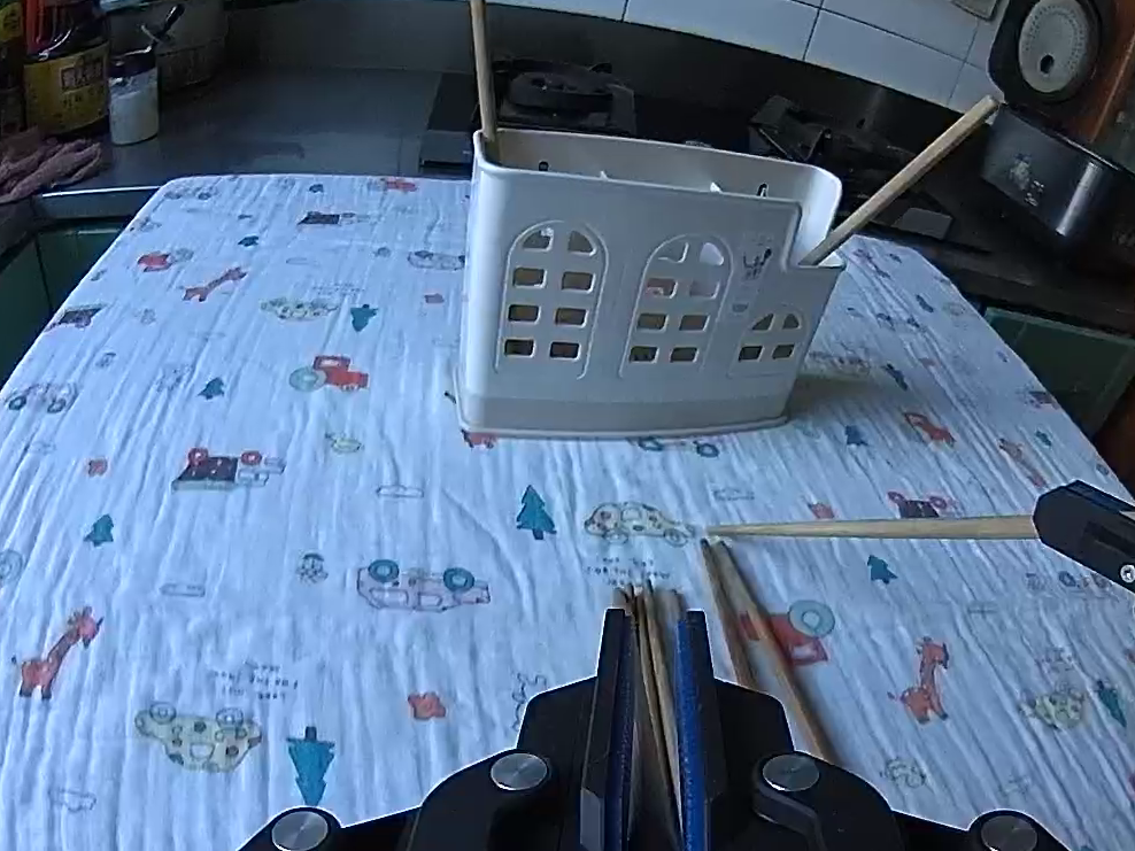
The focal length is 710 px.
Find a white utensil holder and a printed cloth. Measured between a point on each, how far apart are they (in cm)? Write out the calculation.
White utensil holder: pixel (639, 294), depth ≈ 32.4 cm
Printed cloth: pixel (218, 574), depth ≈ 25.7 cm
Difference across the image ≈ 21.7 cm
Depth difference = 32.4 - 25.7 = 6.7 cm
Distance = sqrt(difference across the image^2 + depth difference^2) = sqrt(21.7^2 + 6.7^2) = 22.7 cm
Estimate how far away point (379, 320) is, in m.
0.414
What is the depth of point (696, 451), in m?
0.386
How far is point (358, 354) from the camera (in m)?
0.384
